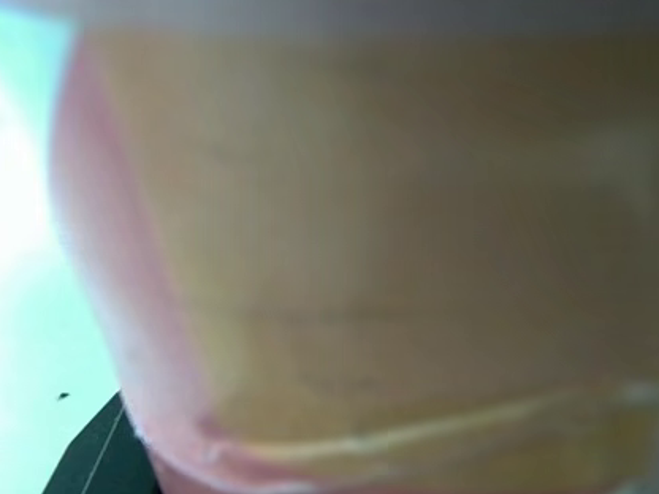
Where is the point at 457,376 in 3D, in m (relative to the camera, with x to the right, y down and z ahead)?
(0.011, 0.011, 0.054)

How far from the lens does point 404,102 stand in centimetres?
4.7

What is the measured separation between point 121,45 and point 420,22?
0.087ft

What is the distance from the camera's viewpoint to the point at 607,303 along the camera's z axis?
0.170 ft

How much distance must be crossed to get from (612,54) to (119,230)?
1.90 inches

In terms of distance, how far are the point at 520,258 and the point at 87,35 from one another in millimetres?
43

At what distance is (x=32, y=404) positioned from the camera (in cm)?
12.5

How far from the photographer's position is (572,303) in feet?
0.169

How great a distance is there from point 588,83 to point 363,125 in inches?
0.69

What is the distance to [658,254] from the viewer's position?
0.168ft

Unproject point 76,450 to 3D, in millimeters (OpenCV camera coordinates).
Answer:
(-28, 22, 71)

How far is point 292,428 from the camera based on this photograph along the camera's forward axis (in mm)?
61

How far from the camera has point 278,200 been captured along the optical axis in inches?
2.06

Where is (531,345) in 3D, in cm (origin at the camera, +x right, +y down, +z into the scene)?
(1.8, 0.9, 5.3)

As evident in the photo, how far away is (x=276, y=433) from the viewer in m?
0.062

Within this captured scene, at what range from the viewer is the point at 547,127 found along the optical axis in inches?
1.84

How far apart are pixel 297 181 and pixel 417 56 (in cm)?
1.4
